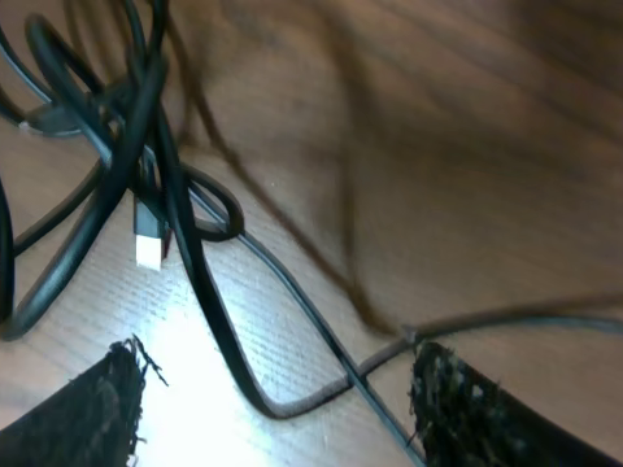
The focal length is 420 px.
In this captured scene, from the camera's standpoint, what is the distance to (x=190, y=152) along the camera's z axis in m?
0.18

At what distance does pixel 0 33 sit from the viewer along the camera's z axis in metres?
0.18

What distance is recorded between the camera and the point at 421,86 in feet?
0.56

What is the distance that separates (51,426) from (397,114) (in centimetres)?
15.6

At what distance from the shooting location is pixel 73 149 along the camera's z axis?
18.1 centimetres

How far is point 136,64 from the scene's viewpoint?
175 mm

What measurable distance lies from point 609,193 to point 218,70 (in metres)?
0.16

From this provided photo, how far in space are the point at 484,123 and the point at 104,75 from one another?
0.16 meters

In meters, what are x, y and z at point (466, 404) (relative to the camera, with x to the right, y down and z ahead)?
(0.027, 0.030, 0.076)

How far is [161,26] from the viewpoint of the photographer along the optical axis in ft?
0.57

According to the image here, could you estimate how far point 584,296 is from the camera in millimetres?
176

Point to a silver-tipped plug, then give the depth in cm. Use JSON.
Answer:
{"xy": [152, 247], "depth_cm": 18.3}

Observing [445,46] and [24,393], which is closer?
[445,46]

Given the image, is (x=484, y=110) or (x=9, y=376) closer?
(x=484, y=110)

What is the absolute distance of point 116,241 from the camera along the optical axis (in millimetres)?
184

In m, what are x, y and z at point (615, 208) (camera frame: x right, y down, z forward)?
(0.115, -0.010, 0.173)

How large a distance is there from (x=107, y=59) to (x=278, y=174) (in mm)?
92
